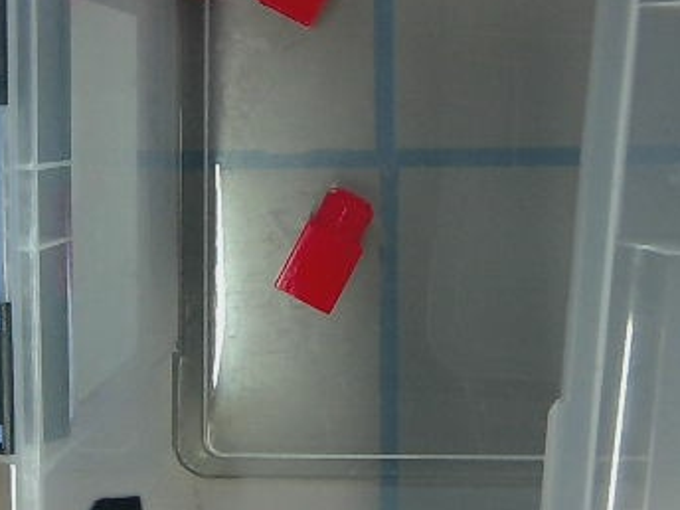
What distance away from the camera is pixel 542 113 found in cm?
46.6

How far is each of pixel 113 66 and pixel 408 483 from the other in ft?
0.892

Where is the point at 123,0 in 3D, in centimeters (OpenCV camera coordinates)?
(-9.0, -10.5, 37.2)

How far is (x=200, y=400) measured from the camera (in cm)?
49.1

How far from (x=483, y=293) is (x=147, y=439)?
0.603ft

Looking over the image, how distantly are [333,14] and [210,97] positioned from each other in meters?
0.075

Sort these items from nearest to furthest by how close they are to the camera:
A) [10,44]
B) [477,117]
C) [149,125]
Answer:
1. [10,44]
2. [149,125]
3. [477,117]

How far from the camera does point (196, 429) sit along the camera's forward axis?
494mm

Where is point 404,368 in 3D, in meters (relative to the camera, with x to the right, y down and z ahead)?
(0.034, 0.060, 0.489)

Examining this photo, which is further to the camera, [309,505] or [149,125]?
[309,505]

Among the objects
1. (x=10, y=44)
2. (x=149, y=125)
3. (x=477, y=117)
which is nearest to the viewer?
(x=10, y=44)

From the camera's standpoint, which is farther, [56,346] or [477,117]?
[477,117]

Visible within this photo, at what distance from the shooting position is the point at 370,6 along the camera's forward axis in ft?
1.491

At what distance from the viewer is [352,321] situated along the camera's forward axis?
1.590ft

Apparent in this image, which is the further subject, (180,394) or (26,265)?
(180,394)

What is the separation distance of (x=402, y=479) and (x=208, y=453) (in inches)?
4.09

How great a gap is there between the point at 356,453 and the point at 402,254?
0.361ft

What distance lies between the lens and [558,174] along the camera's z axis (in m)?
0.472

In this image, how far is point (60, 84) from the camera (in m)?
0.311

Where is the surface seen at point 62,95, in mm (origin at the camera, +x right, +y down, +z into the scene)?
(-96, -55, 313)

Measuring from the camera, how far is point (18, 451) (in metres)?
0.313

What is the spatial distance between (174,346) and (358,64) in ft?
0.575

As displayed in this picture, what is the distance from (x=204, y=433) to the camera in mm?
494
